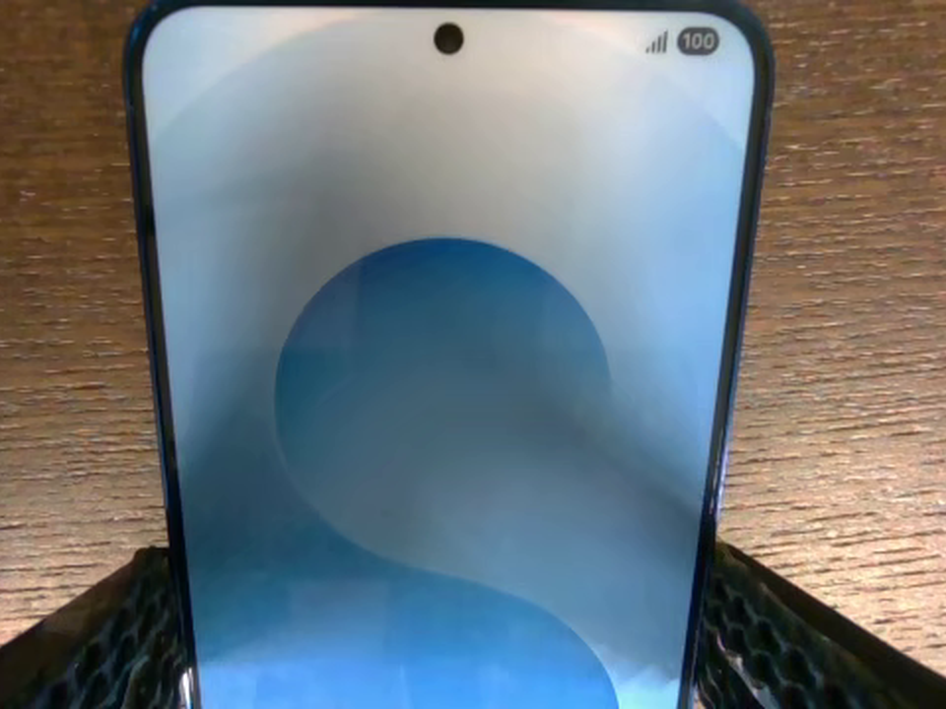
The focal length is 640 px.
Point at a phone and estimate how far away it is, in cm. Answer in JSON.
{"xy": [448, 180], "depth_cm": 7.8}
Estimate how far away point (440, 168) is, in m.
0.08
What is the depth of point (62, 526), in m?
0.10
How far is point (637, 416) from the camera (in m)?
0.09
